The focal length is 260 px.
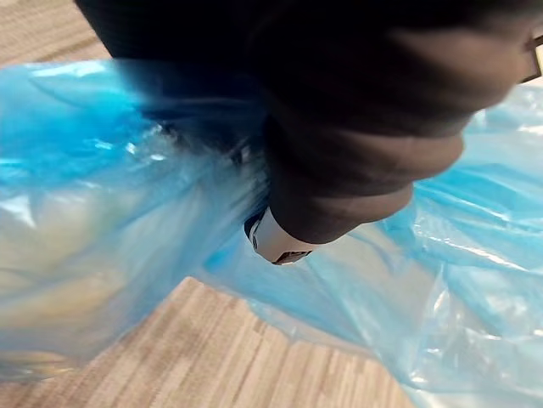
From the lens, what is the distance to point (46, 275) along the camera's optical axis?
0.102m

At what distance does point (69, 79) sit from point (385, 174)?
0.350ft

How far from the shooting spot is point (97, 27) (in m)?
0.087

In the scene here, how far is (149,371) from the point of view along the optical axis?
0.542m

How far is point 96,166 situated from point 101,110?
21 millimetres

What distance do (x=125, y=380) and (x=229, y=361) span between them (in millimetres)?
262

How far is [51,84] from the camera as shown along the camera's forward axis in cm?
8.5

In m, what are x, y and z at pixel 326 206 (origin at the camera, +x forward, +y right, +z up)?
(0.092, 0.017, 0.002)

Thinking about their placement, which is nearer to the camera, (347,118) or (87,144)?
(347,118)

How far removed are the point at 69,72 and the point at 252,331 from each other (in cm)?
78.7

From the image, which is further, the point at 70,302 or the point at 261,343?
the point at 261,343

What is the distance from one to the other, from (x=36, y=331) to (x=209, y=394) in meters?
0.660

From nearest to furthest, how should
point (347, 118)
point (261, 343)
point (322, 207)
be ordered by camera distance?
1. point (347, 118)
2. point (322, 207)
3. point (261, 343)

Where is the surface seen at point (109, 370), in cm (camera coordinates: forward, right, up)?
(49.1, -32.4, -30.3)

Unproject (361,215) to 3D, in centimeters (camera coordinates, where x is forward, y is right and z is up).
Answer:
(9.4, 3.1, -0.1)

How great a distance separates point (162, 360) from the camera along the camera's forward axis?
22.21 inches

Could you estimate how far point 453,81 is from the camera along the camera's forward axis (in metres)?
0.052

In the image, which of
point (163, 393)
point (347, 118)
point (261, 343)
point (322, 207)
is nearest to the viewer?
point (347, 118)

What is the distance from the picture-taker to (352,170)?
0.074m

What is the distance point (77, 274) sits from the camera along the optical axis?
0.108 metres

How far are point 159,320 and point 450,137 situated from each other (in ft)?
2.116

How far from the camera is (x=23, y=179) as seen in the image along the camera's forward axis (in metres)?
0.091

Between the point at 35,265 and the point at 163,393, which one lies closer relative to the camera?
the point at 35,265
